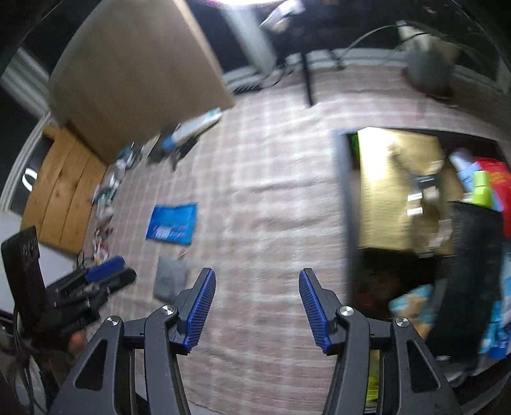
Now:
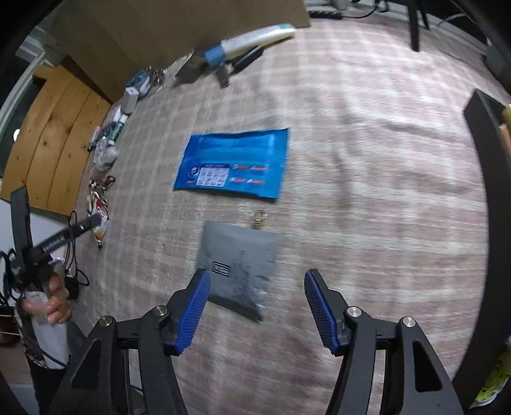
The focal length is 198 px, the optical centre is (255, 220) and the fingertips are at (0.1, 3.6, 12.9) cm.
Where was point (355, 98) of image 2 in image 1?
[238, 174]
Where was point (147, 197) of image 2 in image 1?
[131, 243]
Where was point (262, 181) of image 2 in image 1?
[184, 234]
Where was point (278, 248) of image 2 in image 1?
[189, 270]
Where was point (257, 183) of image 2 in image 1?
[182, 235]
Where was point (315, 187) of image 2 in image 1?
[207, 235]
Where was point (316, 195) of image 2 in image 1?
[207, 240]
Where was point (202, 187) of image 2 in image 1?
[158, 238]
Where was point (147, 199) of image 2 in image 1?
[132, 244]
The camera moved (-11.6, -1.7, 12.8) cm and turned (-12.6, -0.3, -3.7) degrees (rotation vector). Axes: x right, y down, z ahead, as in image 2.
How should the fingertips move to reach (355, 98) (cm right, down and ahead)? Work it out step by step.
Same point in image 1: (238, 174)
Lens distortion: too large to triangulate
Estimated depth ~ 15.1 cm
Right of the camera ~ 10.0 cm
Down from the camera ~ -12.2 cm
From the fingertips = (right, down, depth) - fingertips = (10.0, -12.2, 15.1) - (0.1, 3.6, 12.9) = (9.9, -15.8, 2.2) cm
Would closing now pinch that exact spot? no
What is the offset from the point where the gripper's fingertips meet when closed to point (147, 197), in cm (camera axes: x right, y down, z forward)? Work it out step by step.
Same point in image 1: (131, 243)
Lens distortion: too large to triangulate
Estimated depth ~ 22.7 cm
Right of the camera ~ -14.0 cm
Down from the camera ~ -2.9 cm
From the fingertips = (right, down, depth) - fingertips = (-14.0, -2.9, 22.7) - (0.1, 3.6, 12.9) = (-14.1, -6.5, 9.8) cm
Would closing now pinch that exact spot? no
